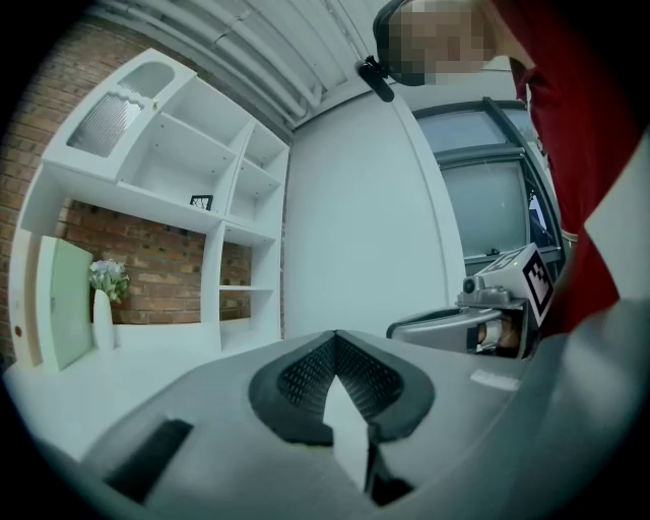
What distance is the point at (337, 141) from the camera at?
42.8 in.
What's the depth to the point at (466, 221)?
34.3 in.
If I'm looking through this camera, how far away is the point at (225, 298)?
29.6 in.
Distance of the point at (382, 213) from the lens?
32.9 in.
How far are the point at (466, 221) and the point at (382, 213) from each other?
27.2 in.
